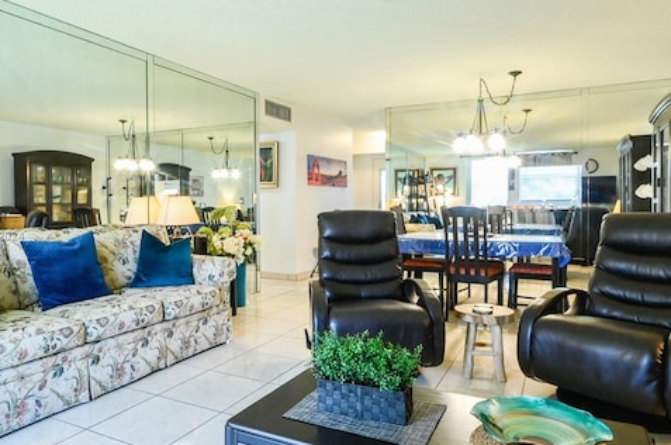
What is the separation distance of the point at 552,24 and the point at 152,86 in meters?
3.49

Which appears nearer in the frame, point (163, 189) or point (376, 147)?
point (163, 189)

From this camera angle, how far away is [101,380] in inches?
107

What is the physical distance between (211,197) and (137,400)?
3267 mm

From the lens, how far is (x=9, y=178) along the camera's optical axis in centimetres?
335

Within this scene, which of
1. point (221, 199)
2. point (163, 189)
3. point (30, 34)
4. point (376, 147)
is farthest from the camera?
point (376, 147)

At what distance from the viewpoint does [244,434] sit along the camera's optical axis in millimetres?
1545

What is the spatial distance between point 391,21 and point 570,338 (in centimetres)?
258

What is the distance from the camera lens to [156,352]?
3.12 metres

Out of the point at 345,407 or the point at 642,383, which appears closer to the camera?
the point at 345,407

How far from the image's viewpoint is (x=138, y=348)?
297cm

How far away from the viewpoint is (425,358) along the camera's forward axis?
2.93 metres

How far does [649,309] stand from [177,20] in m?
3.66

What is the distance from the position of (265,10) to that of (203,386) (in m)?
2.62

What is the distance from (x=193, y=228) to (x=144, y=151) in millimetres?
1021

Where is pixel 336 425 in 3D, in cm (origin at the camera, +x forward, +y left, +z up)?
(156, 0, -65)

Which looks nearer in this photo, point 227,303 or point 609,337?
point 609,337

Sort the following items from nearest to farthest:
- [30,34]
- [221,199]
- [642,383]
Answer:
1. [642,383]
2. [30,34]
3. [221,199]

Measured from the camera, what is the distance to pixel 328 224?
360 centimetres

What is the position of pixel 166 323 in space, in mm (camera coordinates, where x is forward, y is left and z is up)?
(3208, 1145, -680)

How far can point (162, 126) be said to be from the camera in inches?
187

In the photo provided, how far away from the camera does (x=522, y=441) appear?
4.66ft

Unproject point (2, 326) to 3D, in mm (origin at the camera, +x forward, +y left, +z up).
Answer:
(2380, 1725, -534)
